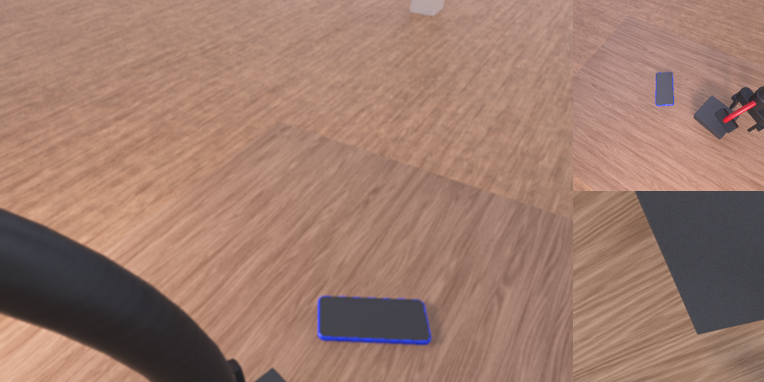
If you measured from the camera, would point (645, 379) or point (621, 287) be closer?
point (621, 287)

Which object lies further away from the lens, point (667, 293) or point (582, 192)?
point (667, 293)

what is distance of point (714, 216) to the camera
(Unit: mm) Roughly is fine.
83

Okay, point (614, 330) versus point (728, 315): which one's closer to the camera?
point (728, 315)

